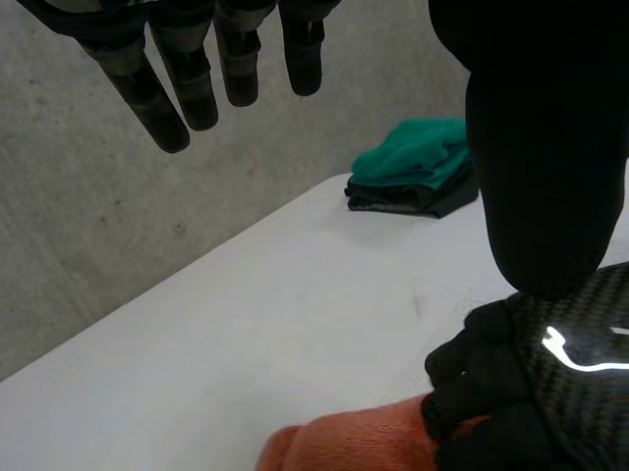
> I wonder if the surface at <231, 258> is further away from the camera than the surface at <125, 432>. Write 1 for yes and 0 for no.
1
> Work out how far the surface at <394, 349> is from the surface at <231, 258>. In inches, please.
The distance from the surface at <394, 349> to the surface at <231, 258> is 17.0 in.
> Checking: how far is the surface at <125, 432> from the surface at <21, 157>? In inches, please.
The distance of the surface at <125, 432> from the surface at <21, 157> is about 18.0 in.
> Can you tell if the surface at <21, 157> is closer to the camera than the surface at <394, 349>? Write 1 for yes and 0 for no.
0
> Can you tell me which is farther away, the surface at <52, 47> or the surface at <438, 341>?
Out of the surface at <52, 47> and the surface at <438, 341>, the one further from the camera is the surface at <52, 47>.
